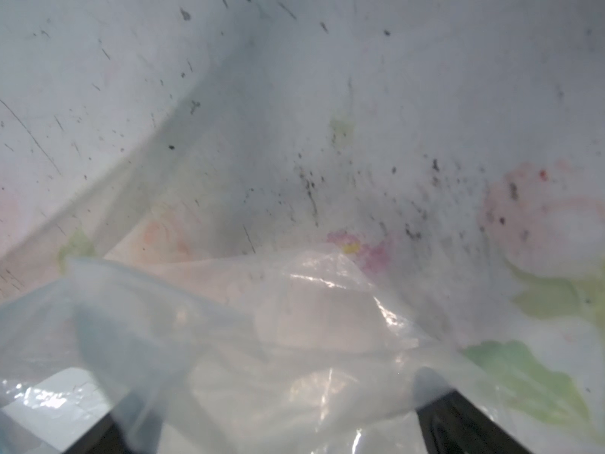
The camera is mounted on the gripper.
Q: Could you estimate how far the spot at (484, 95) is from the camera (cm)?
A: 9.4 centimetres.
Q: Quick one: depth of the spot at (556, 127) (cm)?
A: 9.3 centimetres.
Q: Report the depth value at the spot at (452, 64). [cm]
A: 9.4 centimetres.
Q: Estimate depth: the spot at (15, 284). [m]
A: 0.152 metres.
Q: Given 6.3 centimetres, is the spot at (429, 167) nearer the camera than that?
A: No.
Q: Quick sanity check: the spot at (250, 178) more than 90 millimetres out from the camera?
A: Yes.
